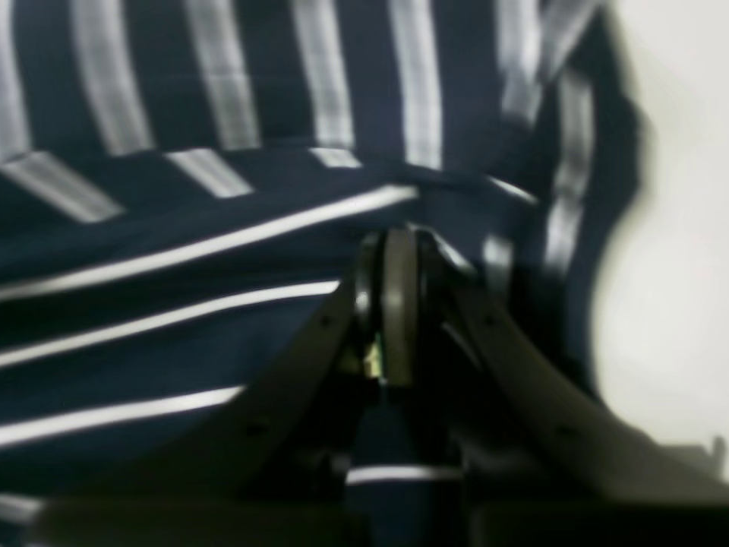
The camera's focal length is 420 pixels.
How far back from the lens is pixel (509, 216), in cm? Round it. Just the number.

12

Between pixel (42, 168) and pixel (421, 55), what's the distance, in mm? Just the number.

116

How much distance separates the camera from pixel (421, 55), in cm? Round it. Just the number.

12

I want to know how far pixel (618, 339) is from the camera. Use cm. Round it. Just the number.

14

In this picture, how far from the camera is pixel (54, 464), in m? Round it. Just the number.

0.13

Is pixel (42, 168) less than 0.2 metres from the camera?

Yep.

